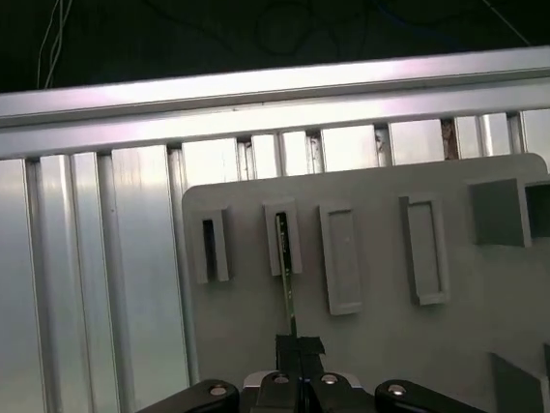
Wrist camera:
| depth reading for pixel x=325, y=44 (mm) | 1060 |
| est. distance the grey holder at x=379, y=353 to pixel x=429, y=291 (mm) | 44 |
| the grey holder at x=379, y=353 z-depth (mm) | 211 |
